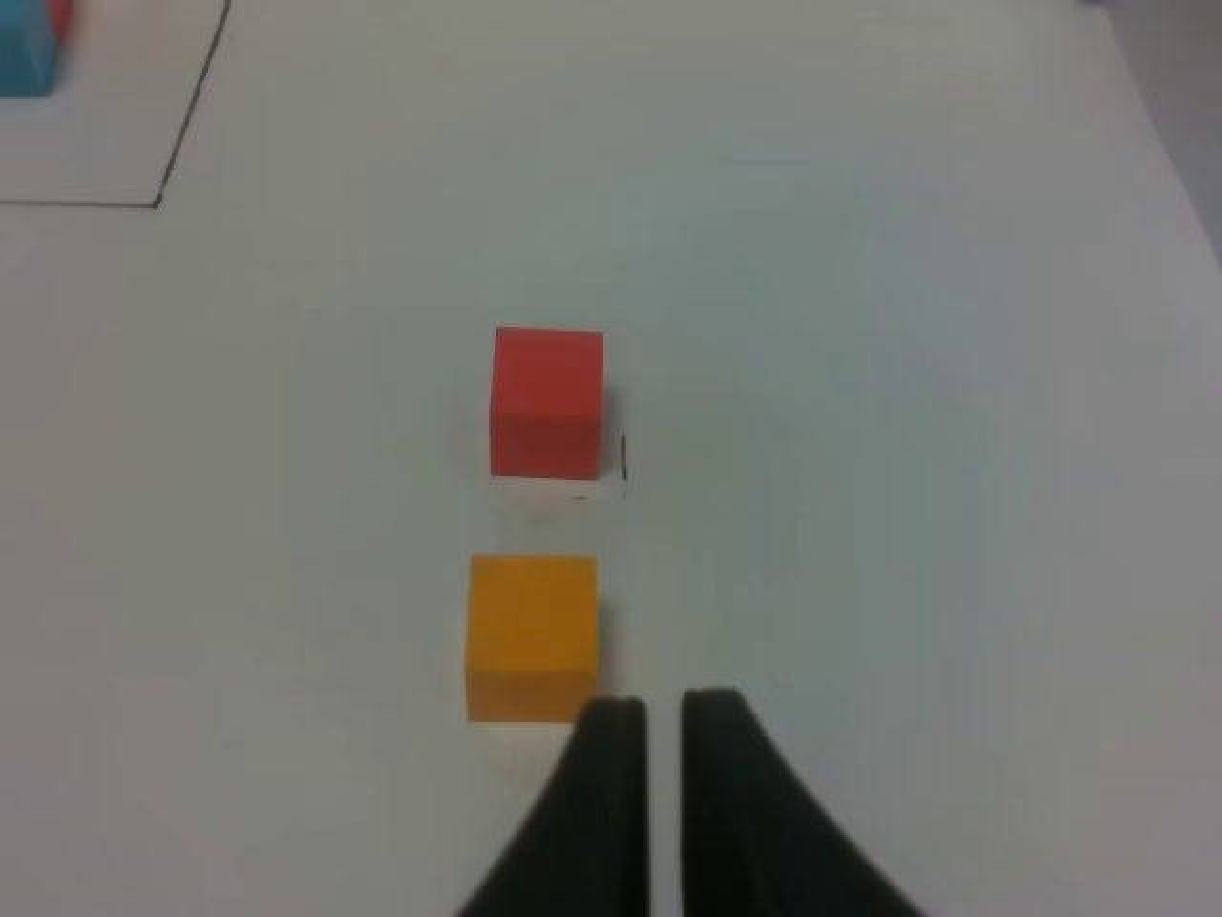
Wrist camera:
(1) Looking at this photo, what's the depth of the orange cube at (531, 616)?
Solution: 14.1 in
(2) Please tell me the depth of the red cube at (545, 415) as seen from the camera.
Solution: 16.1 in
(3) To grasp the orange cube at (531, 616), what opening width is needed?
Solution: 1.5 in
